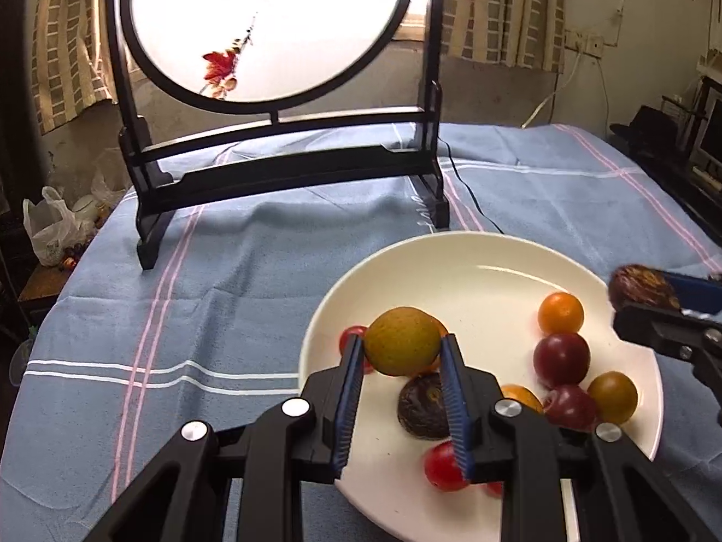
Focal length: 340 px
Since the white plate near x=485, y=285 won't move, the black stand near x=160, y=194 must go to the right in the image to meet it.
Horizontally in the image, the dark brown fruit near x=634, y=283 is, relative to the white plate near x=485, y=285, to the right.
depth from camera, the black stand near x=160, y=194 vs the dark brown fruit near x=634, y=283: farther
